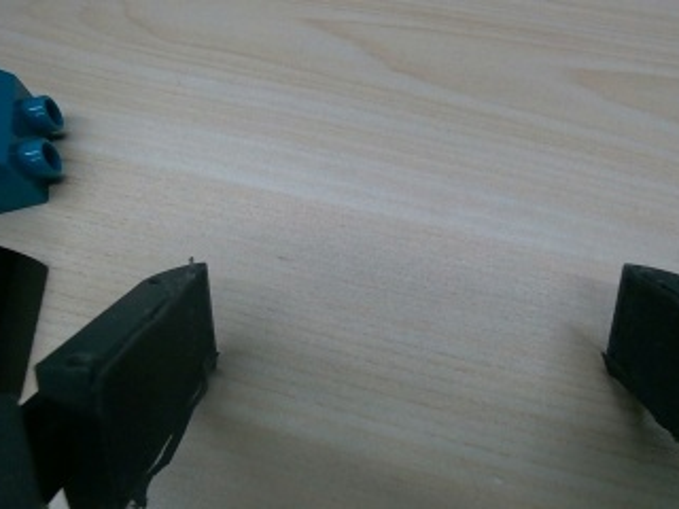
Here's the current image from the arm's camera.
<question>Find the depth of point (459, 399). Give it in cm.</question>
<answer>The camera is 9.5 centimetres from point (459, 399).</answer>
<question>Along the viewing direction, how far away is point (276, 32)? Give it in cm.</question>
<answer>15.4 centimetres, roughly.</answer>
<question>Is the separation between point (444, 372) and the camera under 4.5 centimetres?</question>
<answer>no</answer>
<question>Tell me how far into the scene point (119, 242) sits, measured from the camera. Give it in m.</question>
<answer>It's 0.119 metres away.</answer>
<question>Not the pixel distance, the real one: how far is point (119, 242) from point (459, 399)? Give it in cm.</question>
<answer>Just about 9.0 centimetres.</answer>
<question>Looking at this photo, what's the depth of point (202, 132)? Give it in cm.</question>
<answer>Maybe 13.5 centimetres.</answer>
